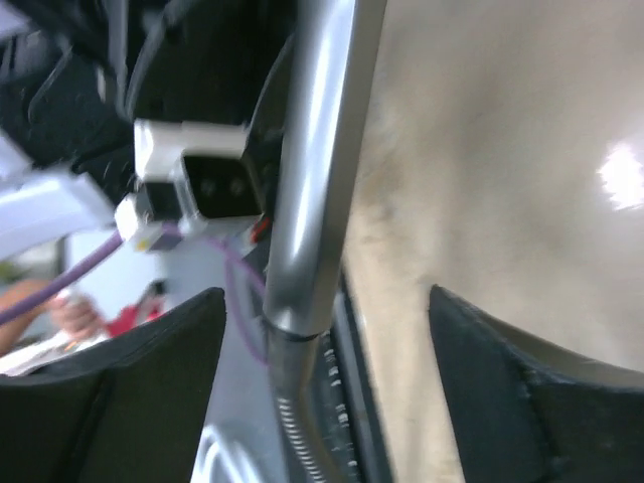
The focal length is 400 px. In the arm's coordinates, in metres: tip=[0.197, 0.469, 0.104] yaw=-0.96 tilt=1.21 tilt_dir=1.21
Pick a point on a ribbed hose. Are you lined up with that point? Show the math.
Ribbed hose: pixel (292, 356)
Spot straight below the gripper: (326, 295)
Gap right in the picture ~ -0.009 m
Gap up in the picture ~ -0.024 m
Picture right, in the arm's axes = (cos(yaw), sin(yaw)) = (cos(-0.96), sin(-0.96)) = (0.574, -0.819)
Picture up, in the arm's axes = (-sin(yaw), cos(yaw)) = (0.819, 0.574)
Move = gap right * picture right + gap up * picture up = -0.009 * (0.574, -0.819) + (-0.024) * (0.819, 0.574) = (-0.025, -0.006) m
New position = tip + move = (0.197, 0.469) + (-0.025, -0.006) = (0.172, 0.463) m
Distance to move = sqrt((-0.025)**2 + (-0.006)**2) = 0.026 m
Lined up (within 0.02 m)? 0.026 >= 0.02, so no
